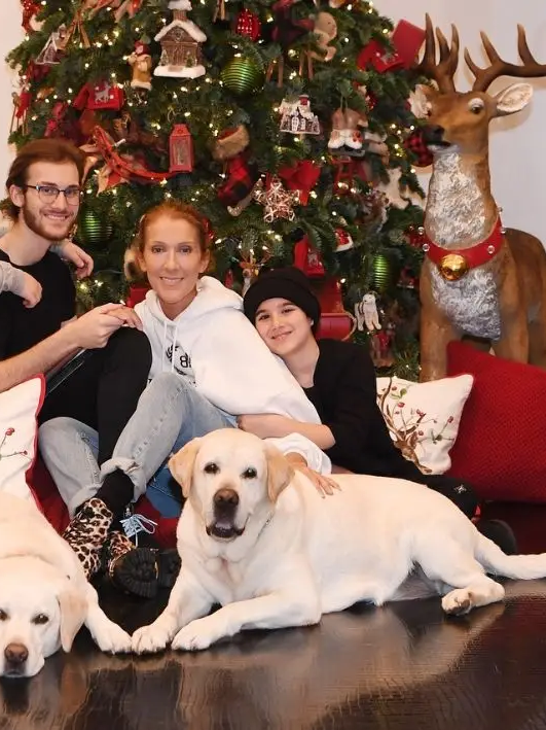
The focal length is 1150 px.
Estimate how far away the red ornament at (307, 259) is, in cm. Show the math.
Edge pixels: (304, 236), (316, 277)
Actual span ≈ 18.8 cm
Span in the image = √((316 − 304)² + (277 − 236)²) = 43 px
Depth = focal length × actual span ÷ span in the image = 1150 × 18.8 ÷ 43 = 502.8 cm
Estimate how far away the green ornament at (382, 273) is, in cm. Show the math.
Edge pixels: (383, 254), (378, 293)
Actual span ≈ 17.9 cm
Span in the image = √((383 − 378)² + (293 − 254)²) = 39 px
Depth = focal length × actual span ÷ span in the image = 1150 × 17.9 ÷ 39 = 527.8 cm
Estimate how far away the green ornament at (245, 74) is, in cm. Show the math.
Edge pixels: (221, 74), (263, 74)
Actual span ≈ 18.2 cm
Span in the image = 263 − 221 = 42 px
Depth = focal length × actual span ÷ span in the image = 1150 × 18.2 ÷ 42 = 498.3 cm
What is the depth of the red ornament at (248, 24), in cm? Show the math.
Edge pixels: (248, 9), (248, 38)
Actual span ≈ 12.9 cm
Span in the image = 38 − 9 = 29 px
Depth = focal length × actual span ÷ span in the image = 1150 × 12.9 ÷ 29 = 511.6 cm
